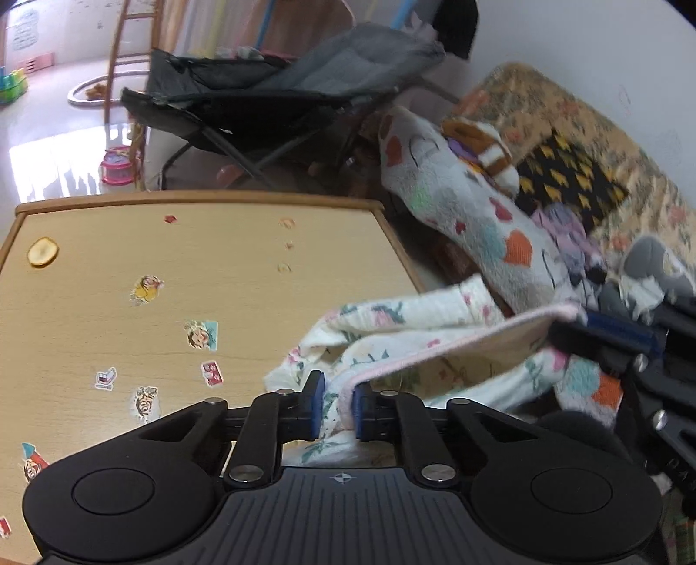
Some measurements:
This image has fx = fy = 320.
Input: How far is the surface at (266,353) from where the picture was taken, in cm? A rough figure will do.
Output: 26 cm
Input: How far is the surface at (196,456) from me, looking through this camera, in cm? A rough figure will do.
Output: 6 cm
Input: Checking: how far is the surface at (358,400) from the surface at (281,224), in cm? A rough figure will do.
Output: 30 cm
